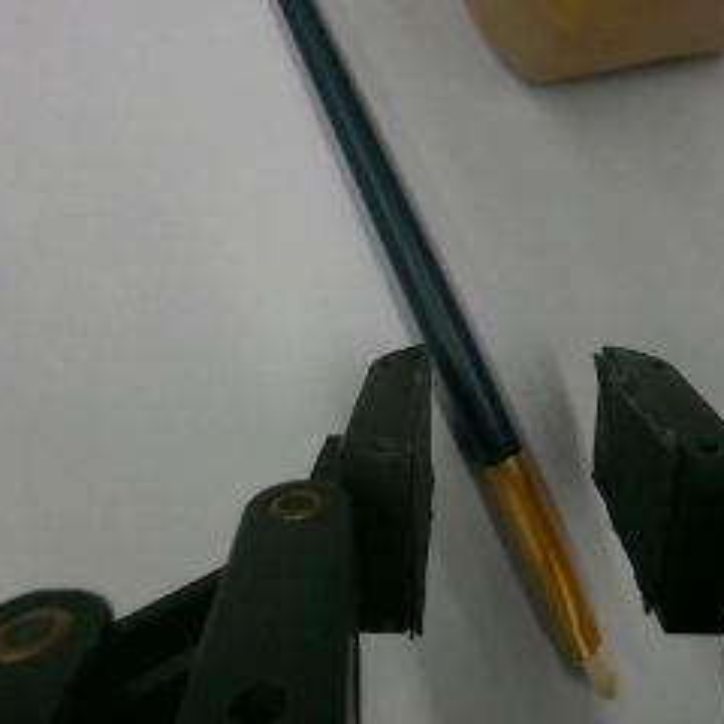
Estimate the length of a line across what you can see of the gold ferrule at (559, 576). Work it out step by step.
Real span: about 3.4 cm
Edge pixels: (504, 460), (595, 650)
Apparent span = sqrt((595 - 504)^2 + (650 - 460)^2) = 211 px
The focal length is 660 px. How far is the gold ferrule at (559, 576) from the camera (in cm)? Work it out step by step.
Distance = focal length * real span / apparent span = 660 * 3.4 / 211 = 10.6 cm
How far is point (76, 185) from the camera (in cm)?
11.5
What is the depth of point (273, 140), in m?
0.119
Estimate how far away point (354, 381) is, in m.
0.116
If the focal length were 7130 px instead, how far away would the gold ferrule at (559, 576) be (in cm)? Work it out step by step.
Distance = focal length * real span / apparent span = 7130 * 3.4 / 211 = 114.9 cm
